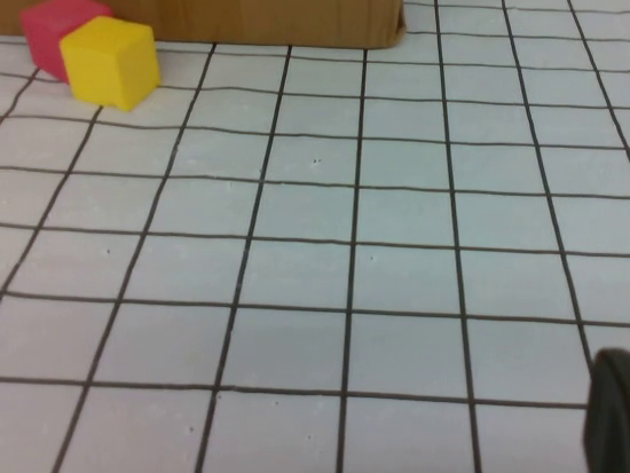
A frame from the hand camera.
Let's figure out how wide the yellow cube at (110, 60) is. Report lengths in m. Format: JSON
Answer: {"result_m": 0.046}
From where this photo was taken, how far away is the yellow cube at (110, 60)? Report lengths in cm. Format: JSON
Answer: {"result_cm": 35.7}
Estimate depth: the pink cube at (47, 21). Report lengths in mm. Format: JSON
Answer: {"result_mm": 372}
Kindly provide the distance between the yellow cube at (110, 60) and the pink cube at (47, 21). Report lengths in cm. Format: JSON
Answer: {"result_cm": 4.8}
